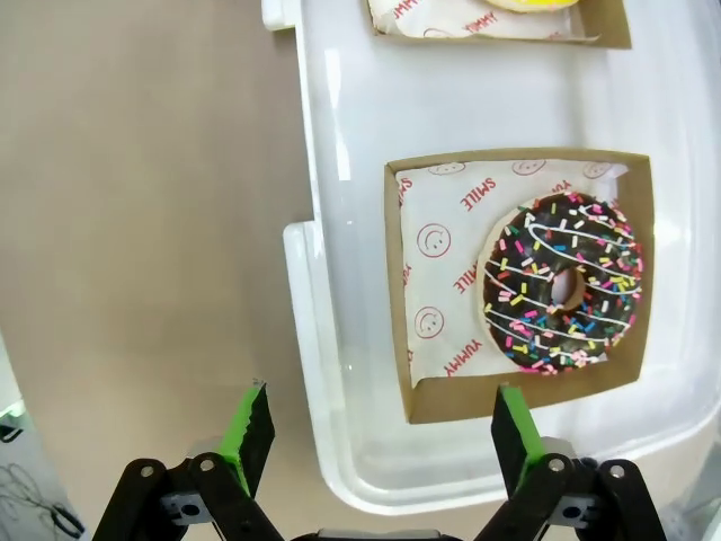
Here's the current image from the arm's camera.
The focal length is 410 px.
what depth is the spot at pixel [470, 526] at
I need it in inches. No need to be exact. 10 inches
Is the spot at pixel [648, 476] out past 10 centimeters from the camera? yes
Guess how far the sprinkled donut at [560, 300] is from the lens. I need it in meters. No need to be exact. 0.20 meters
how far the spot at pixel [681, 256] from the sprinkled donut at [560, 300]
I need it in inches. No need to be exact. 4 inches
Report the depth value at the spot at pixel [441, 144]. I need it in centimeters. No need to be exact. 20 centimeters
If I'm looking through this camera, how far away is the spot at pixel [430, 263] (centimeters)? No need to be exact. 21 centimeters
